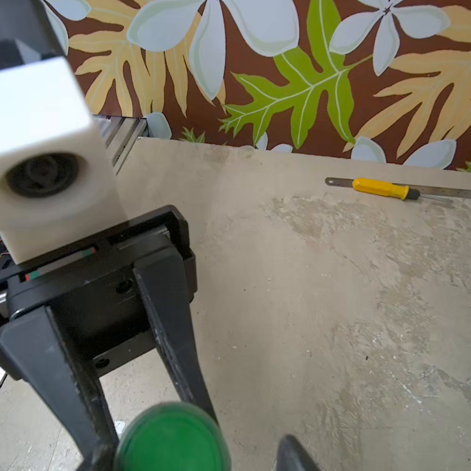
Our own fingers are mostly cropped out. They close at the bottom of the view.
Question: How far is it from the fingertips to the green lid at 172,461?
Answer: 0.011 metres.

